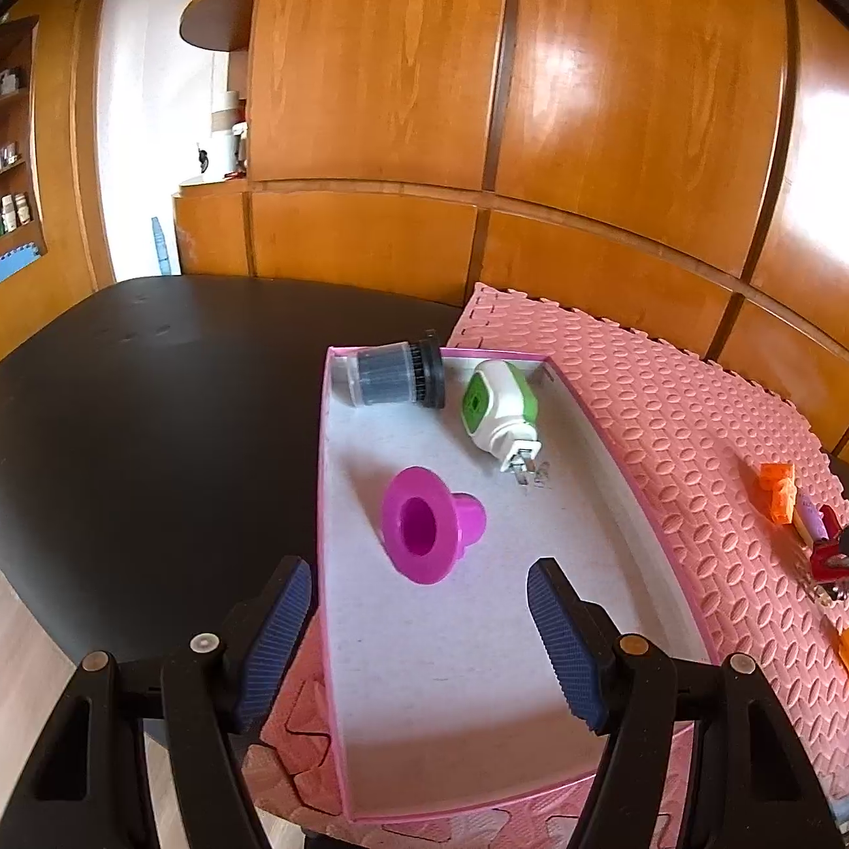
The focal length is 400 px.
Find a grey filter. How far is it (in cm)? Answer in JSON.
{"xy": [396, 377], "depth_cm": 26.7}
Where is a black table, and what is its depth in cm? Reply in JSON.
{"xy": [126, 418], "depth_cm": 32.0}
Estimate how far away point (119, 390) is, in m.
0.354
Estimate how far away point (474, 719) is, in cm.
15.1
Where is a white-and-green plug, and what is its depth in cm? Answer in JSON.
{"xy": [496, 415], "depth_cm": 24.2}
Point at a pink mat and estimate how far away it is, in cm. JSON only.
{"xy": [649, 418], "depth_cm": 34.1}
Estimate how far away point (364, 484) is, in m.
0.242
